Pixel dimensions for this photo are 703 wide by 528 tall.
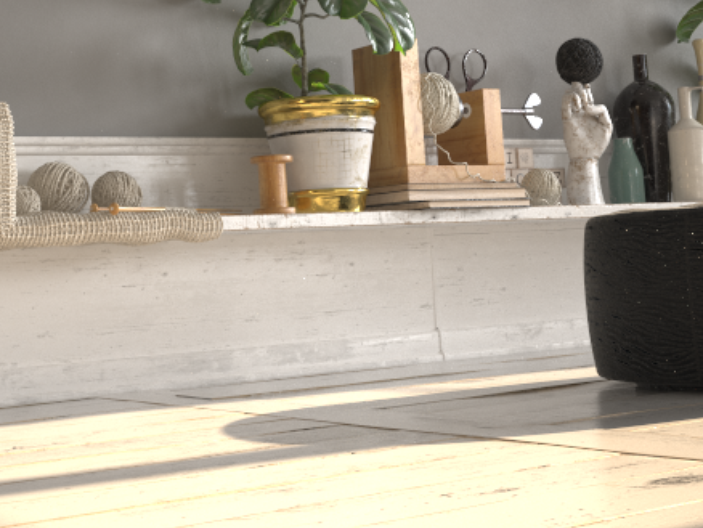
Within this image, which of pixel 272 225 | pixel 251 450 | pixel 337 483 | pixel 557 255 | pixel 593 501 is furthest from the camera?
pixel 557 255

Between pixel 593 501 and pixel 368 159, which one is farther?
pixel 368 159

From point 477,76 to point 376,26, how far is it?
2.44 ft

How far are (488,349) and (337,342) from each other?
1.65 ft

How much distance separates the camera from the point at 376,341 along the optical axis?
12.4ft

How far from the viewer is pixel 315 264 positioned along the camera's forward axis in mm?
3677

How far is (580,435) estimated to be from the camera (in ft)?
6.96

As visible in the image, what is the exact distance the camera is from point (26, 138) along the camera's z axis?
126 inches

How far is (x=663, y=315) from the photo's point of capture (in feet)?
8.69

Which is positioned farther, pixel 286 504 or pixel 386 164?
pixel 386 164

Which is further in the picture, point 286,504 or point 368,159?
point 368,159

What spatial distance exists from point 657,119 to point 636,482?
264 centimetres

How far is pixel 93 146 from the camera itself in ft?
10.8

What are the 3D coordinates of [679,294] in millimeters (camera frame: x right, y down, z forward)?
(589, 51, 2623)

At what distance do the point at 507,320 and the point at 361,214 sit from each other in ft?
2.70

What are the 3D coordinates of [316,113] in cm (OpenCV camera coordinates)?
(-8, -35, 333)

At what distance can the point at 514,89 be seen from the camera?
13.5ft

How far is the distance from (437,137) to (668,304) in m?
1.32

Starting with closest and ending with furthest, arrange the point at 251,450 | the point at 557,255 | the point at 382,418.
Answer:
the point at 251,450 → the point at 382,418 → the point at 557,255

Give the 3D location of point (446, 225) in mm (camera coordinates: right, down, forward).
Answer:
(253, -105, 3820)

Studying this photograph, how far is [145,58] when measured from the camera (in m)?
3.40

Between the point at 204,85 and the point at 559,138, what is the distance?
1.21m

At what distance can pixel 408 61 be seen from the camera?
3549mm
